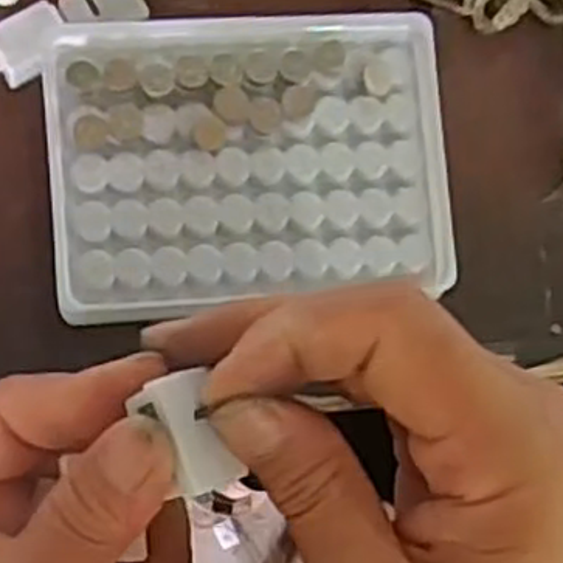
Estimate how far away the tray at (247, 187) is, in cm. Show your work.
Edge pixels: (47, 168), (448, 168)
Real span ≈ 13.4 cm
Apparent span = 448 - 47 = 401 px
Focal length ≈ 1030 px
Distance = focal length · real span / apparent span = 1030 · 13.4 / 401 = 34.4 cm
